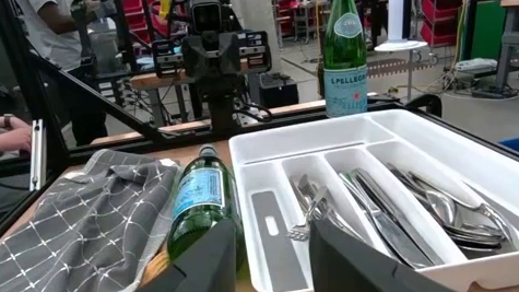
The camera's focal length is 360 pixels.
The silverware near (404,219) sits 310mm from the gripper's fingertips.
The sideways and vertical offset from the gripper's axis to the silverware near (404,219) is 162mm to the right and 115mm down.
